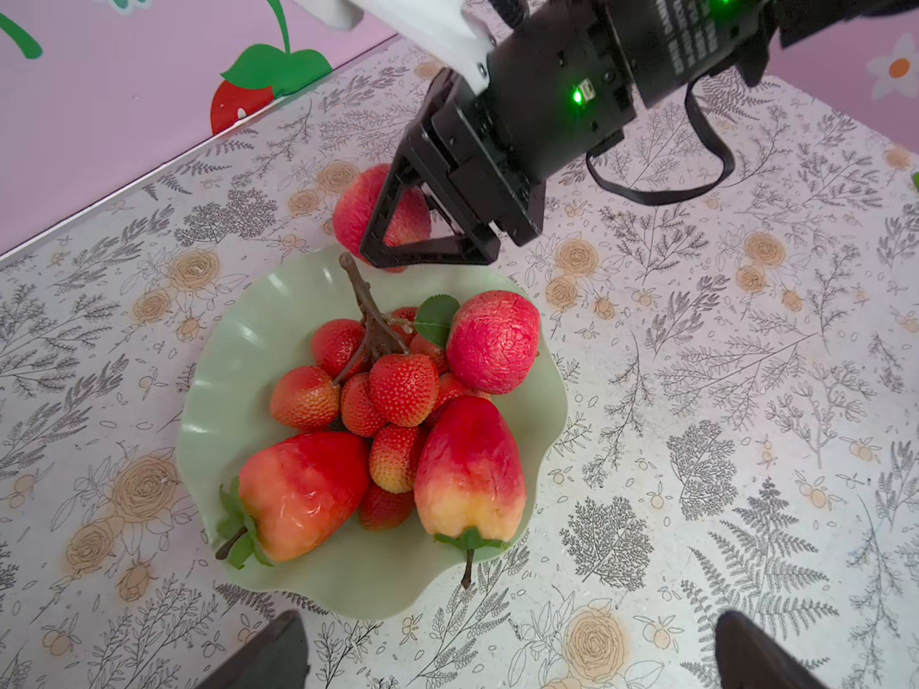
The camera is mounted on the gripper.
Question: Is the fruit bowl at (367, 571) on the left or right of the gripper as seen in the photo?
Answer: left

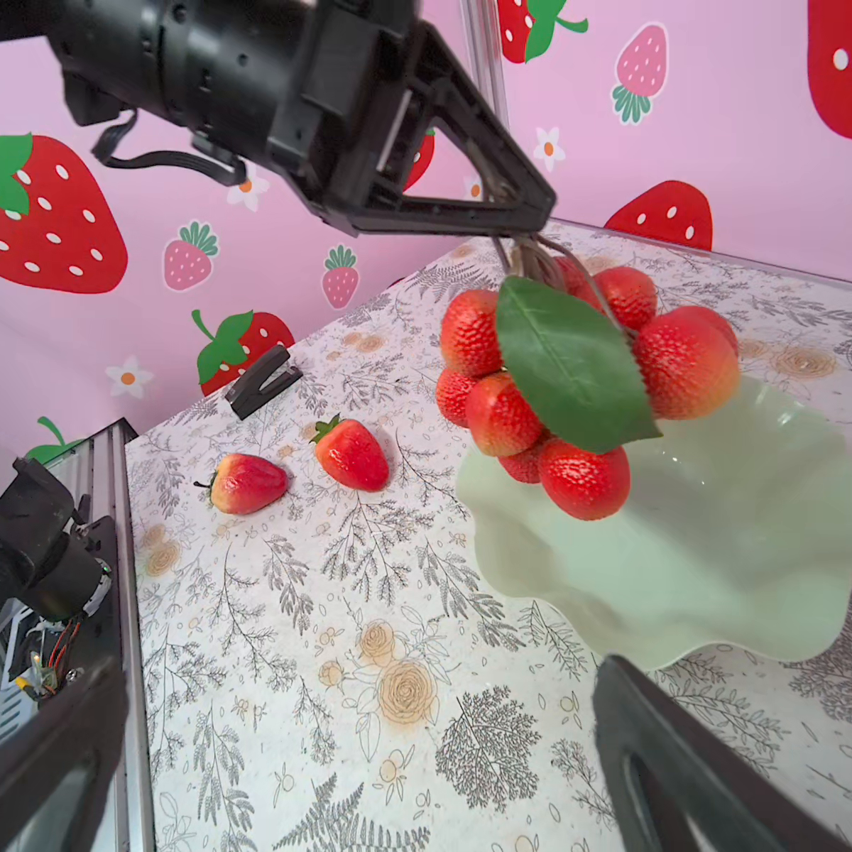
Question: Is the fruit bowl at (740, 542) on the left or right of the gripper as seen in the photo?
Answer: right

